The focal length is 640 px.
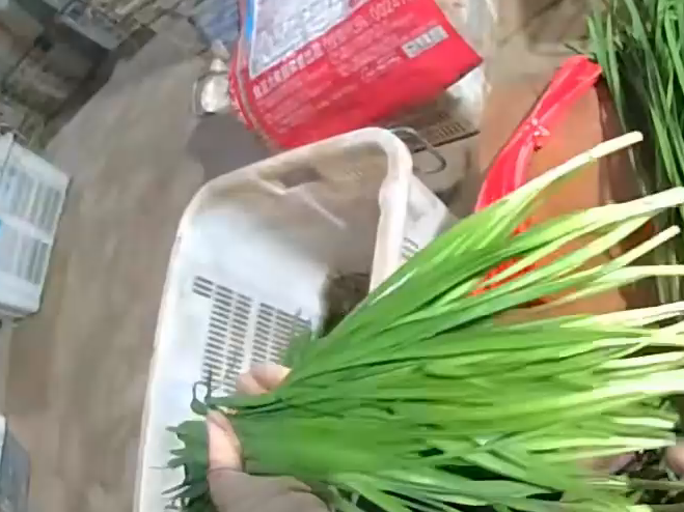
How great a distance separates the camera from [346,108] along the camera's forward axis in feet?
3.37

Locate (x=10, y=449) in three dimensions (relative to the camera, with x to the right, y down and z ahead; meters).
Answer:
(-1.531, 0.769, 2.455)

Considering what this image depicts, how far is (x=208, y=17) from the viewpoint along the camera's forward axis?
119.8 cm

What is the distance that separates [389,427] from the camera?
0.35 m

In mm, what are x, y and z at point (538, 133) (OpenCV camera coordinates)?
(222, -144, 707)

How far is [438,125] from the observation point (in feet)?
3.62

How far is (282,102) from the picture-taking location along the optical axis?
1035 millimetres

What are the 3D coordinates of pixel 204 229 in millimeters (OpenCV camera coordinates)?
(-236, -45, 1065)

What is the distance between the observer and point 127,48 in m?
2.76

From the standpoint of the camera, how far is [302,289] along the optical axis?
1.15 m

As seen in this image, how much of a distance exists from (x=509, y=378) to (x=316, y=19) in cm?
78.3

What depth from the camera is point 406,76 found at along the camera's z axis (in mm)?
956

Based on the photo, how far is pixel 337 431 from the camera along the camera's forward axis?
1.184 feet
